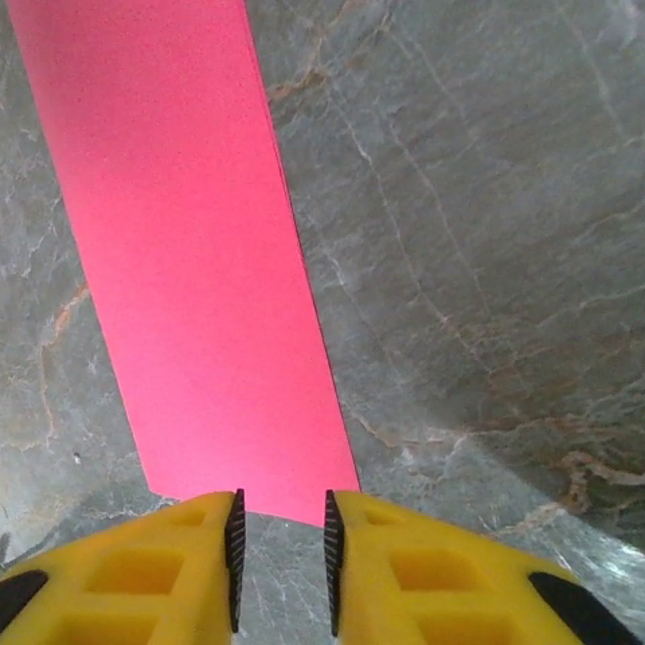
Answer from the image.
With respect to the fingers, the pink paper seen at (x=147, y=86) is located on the left.
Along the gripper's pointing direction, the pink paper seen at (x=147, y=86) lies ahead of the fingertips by 0.08 m.
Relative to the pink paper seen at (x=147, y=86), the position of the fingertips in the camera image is lower.
